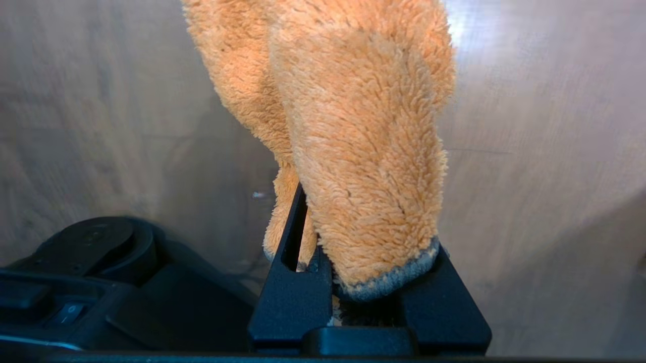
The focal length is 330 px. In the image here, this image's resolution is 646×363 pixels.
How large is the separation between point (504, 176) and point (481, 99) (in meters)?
0.11

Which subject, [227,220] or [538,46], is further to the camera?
[227,220]

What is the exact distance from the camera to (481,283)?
486 mm

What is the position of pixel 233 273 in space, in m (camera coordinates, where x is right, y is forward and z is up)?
(-0.143, 0.518, -0.141)

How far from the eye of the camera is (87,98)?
410 millimetres

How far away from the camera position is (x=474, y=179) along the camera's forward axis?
0.43 metres

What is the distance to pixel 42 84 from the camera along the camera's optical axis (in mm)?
405

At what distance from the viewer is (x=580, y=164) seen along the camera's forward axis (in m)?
0.39

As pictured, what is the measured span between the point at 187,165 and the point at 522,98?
1.407 feet

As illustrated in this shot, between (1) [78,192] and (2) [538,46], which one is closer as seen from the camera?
(2) [538,46]

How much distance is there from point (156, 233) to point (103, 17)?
0.29 meters

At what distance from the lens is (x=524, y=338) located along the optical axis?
523 millimetres

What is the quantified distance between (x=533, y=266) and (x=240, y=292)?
44.3 cm

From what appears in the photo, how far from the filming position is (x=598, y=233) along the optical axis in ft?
1.40

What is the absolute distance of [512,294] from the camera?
0.49m

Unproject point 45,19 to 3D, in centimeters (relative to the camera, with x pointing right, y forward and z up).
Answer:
(-31.5, 36.9, 18.8)

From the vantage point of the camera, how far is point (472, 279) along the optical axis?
0.49 metres

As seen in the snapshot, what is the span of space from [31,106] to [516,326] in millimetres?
762

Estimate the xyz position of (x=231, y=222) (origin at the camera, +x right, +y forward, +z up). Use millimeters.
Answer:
(-134, 480, -56)

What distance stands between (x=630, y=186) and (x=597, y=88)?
13.6cm
